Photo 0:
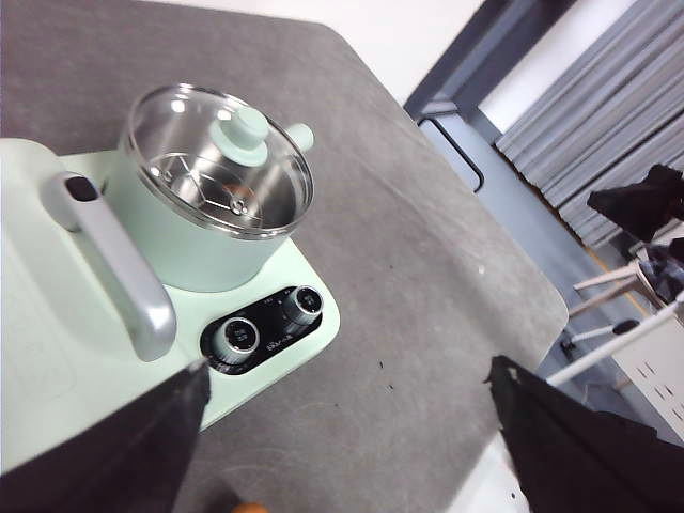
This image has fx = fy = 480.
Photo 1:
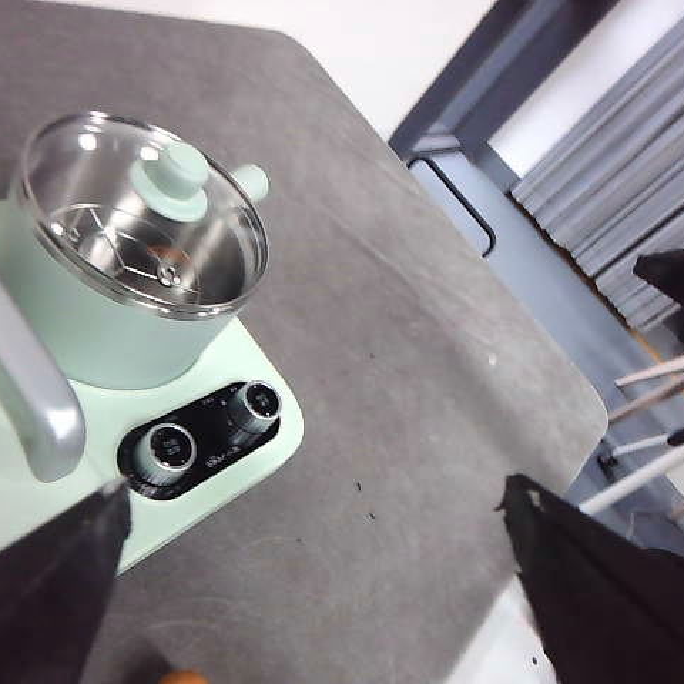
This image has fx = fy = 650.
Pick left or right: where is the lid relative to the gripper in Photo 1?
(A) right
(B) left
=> (B) left
